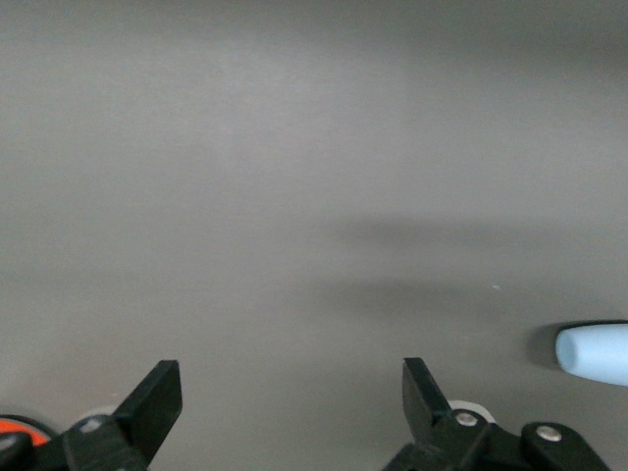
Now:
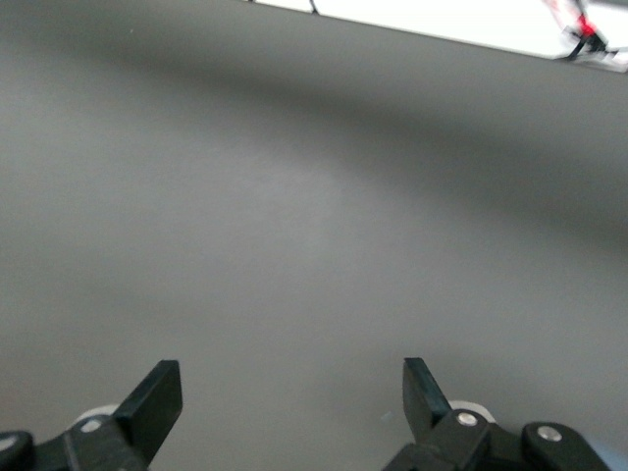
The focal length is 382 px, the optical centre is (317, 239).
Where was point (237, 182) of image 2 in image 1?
[291, 90]
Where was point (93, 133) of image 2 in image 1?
[95, 70]
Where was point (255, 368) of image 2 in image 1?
[358, 280]
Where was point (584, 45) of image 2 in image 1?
out of view
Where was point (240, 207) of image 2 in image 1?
[302, 118]
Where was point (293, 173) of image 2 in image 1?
[354, 64]
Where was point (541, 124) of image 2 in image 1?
out of view
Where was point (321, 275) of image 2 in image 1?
[407, 171]
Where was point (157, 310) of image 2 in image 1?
[239, 251]
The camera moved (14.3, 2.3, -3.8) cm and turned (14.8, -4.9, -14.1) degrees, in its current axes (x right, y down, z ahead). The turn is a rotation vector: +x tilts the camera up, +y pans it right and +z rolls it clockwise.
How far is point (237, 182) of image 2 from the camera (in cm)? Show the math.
In image 1: (291, 90)
Lens distortion: small
Without the rotation = (291, 90) rotated by (-14.8, 4.9, 14.1) degrees = (347, 197)
Disparity in x = 347 - 237 = 110 px
Pixels from centre = 347 - 317 = 30 px
Depth = (focal length × move right - pixels from centre × move ahead) / disparity = (382 × 14.3 - 30 × (-3.8)) / 110 = (5462.6 - (-114)) / 110 = 5576.6 / 110 = 50.7 cm
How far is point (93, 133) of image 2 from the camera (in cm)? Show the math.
In image 1: (95, 70)
Lens distortion: small
Without the rotation = (95, 70) rotated by (-14.8, 4.9, 14.1) degrees = (183, 143)
Disparity in x = 183 - 93 = 90 px
Pixels from centre = 183 - 317 = -134 px
Depth = (focal length × move right - pixels from centre × move ahead) / disparity = (382 × 14.3 - (-134) × (-3.8)) / 90 = (5462.6 - 509.2) / 90 = 4953.4 / 90 = 55.0 cm
